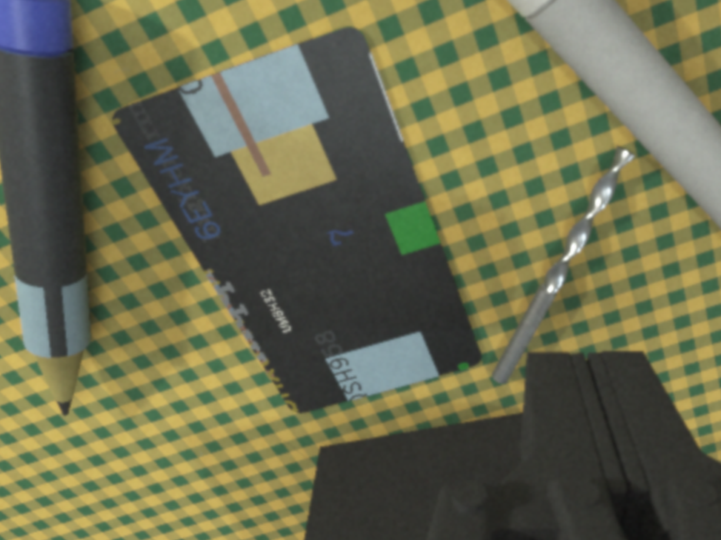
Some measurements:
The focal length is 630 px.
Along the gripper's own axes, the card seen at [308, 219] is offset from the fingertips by 56 mm left, 24 mm up and 33 mm forward.
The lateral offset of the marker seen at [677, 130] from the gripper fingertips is 18 mm right.
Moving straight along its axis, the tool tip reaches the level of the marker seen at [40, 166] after 19 mm.
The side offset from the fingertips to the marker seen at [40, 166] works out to 102 mm left.
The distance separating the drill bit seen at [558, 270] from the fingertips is 35 mm.
